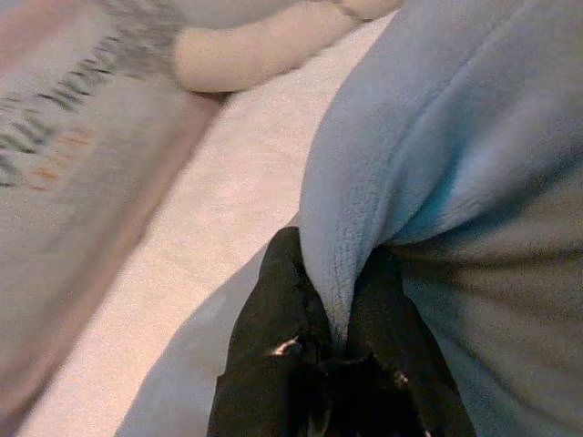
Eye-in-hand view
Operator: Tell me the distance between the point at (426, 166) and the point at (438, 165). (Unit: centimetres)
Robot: 0.3 centimeters
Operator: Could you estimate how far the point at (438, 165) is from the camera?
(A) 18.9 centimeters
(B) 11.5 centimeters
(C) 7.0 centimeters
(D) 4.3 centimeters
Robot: (C)
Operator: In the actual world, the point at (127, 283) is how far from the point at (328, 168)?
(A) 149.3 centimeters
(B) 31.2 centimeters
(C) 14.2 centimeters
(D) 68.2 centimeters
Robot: (D)
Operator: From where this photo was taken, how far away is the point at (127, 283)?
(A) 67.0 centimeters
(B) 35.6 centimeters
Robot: (A)
